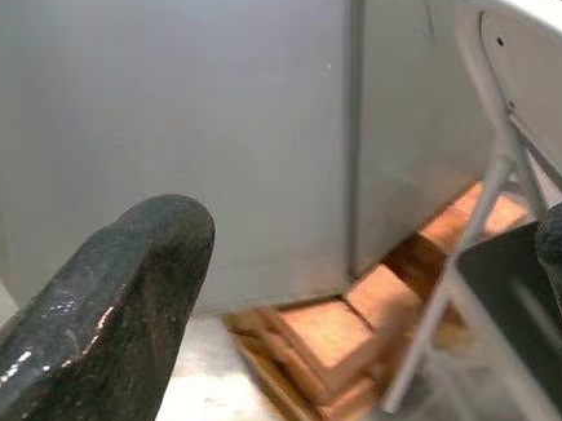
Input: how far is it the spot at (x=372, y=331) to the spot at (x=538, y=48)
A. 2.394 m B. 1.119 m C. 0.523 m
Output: C
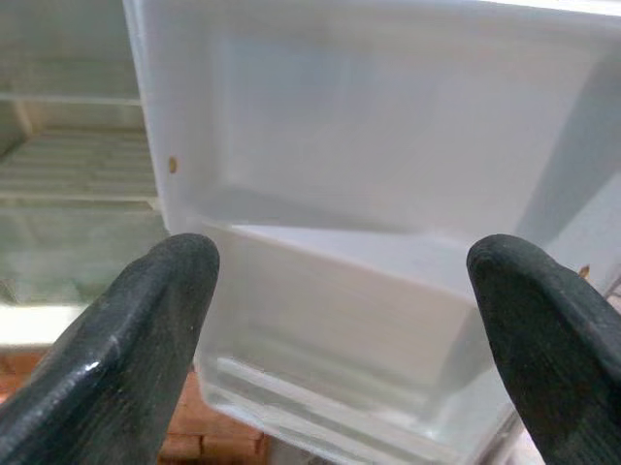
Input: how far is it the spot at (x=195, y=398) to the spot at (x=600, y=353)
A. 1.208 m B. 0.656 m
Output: B
